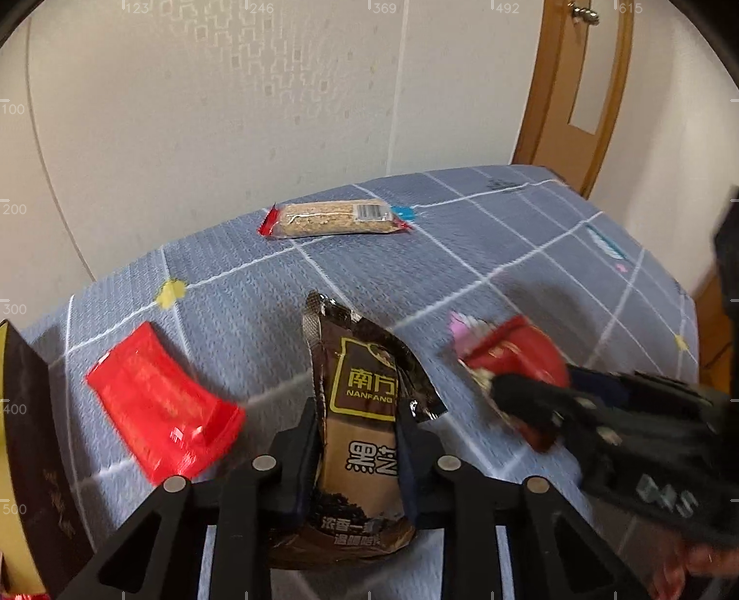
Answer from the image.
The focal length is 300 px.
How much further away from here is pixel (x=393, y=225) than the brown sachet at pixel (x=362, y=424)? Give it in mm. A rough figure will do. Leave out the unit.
144
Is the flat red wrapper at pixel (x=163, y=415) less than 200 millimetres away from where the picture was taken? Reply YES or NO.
YES
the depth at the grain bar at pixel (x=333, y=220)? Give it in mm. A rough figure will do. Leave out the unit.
228
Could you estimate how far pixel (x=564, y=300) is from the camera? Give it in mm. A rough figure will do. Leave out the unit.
216
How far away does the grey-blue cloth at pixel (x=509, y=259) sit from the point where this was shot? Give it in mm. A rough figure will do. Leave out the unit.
245
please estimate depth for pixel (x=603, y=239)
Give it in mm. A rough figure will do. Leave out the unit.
324
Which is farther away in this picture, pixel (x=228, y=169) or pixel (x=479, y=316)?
pixel (x=228, y=169)
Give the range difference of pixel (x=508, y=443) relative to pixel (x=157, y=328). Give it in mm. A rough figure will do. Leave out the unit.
-29
